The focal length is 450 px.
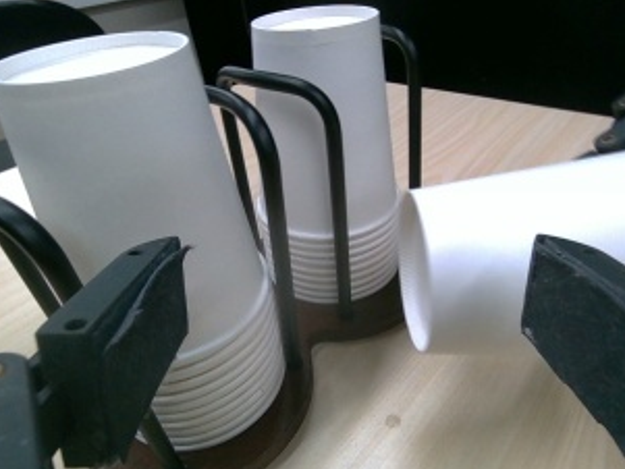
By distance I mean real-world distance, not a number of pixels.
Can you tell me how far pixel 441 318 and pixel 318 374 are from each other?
4.07 inches

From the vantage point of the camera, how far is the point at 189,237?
134mm

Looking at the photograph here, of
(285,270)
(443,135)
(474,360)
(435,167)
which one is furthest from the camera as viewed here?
(443,135)

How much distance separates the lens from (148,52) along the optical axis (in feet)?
0.412

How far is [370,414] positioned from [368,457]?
2.0 cm

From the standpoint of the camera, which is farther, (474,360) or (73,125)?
(474,360)

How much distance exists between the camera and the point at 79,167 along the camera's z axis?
4.44 inches

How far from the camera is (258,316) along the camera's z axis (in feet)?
0.550

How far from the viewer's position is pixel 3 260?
1.032 feet

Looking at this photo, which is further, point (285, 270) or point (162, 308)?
point (285, 270)

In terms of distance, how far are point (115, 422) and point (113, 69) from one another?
0.082m

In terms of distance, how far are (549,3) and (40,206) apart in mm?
1079

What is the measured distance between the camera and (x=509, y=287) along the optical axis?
0.122 metres

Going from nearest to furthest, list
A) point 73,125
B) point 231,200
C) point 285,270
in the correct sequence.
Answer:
point 73,125 < point 231,200 < point 285,270

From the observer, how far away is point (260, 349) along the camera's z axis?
0.572 feet

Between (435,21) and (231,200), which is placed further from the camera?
(435,21)

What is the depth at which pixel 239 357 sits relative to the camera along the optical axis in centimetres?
16.4

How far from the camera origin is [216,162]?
0.453 ft

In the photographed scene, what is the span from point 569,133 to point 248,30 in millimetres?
1276

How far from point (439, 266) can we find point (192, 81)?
0.281ft

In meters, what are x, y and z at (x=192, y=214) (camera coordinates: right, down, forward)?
(-0.035, -0.006, 0.132)

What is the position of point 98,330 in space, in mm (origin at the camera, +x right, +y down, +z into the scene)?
(-30, 14, 64)

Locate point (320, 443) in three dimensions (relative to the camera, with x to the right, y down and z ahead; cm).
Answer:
(0.3, 8.7, 18.7)
